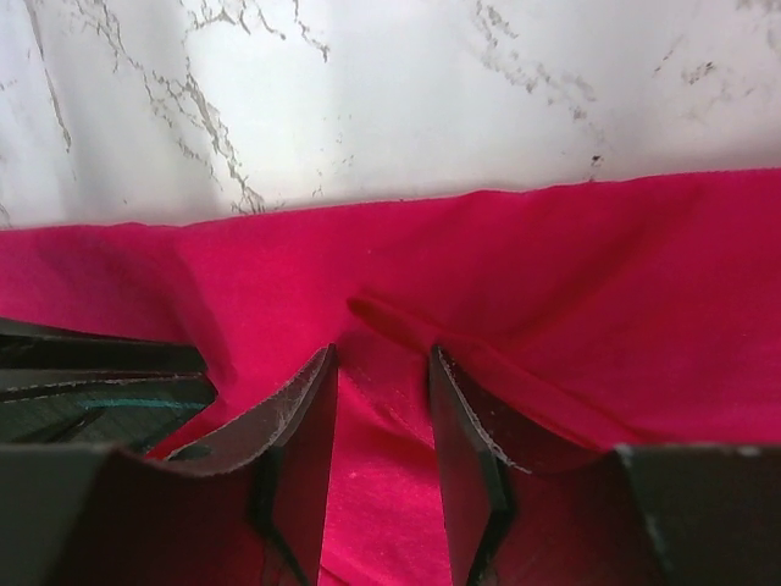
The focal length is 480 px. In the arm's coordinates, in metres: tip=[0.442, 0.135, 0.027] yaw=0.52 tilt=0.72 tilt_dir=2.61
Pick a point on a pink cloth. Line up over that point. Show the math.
Pink cloth: at (611, 308)
Where the gripper would land: (384, 358)
Offset right in the image ~ 0.063 m
Offset up in the image ~ 0.024 m
Image right, in the arm's axes = (cos(yaw), sin(yaw)) = (cos(0.52), sin(0.52)) = (0.868, 0.497)
Image up, in the arm's axes = (-sin(yaw), cos(yaw)) = (-0.497, 0.868)
Move = offset right * image right + offset up * image up = 0.063 * (0.868, 0.497) + 0.024 * (-0.497, 0.868) = (0.043, 0.052) m
New position = tip + move = (0.442, 0.135) + (0.043, 0.052) = (0.485, 0.187) m
Length of the move = sqrt(0.043**2 + 0.052**2) = 0.067 m
Lined up before the move (within 0.02 m)? 0.067 >= 0.02, so no
